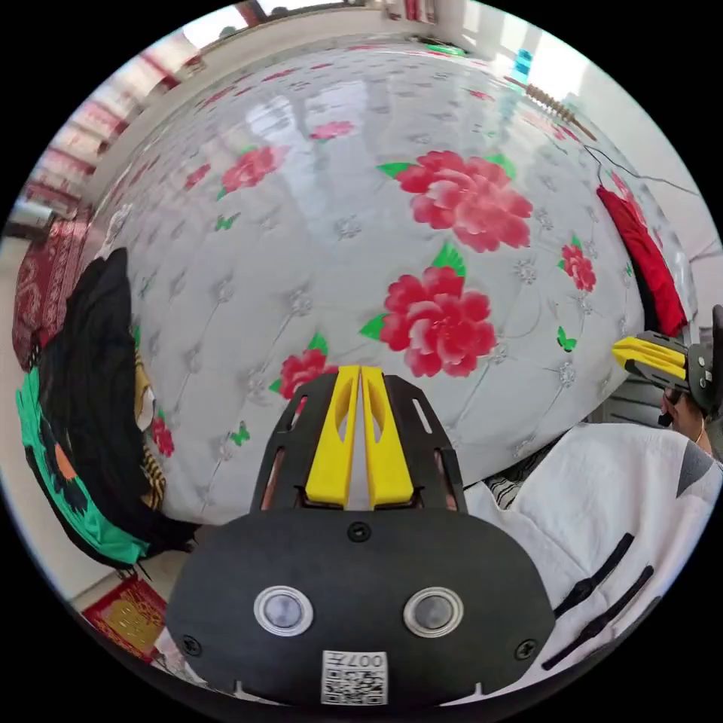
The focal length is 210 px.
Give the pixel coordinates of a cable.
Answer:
[633, 172]

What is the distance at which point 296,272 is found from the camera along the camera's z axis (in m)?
0.22

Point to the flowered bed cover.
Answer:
(340, 226)

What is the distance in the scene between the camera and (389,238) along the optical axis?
0.696 feet

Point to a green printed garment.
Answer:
(57, 481)

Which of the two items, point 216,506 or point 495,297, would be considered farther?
point 216,506

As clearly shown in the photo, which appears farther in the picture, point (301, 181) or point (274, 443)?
point (301, 181)

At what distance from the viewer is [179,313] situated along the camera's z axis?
239mm

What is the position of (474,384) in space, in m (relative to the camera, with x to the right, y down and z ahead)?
(0.119, 0.018, 0.206)

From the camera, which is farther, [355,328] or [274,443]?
[355,328]

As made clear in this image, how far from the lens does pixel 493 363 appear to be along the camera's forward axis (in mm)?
204

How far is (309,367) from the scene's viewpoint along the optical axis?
0.22 metres

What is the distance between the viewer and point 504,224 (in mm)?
196

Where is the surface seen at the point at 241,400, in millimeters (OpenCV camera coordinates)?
(-148, 40, 231)

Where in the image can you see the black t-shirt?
(86, 377)

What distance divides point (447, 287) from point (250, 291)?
22.9 cm

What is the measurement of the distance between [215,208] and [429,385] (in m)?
0.41

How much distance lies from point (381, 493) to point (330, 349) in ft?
0.57

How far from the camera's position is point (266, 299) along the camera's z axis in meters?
0.23

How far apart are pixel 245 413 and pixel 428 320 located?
0.24 meters

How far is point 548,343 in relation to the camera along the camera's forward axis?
19.5 centimetres
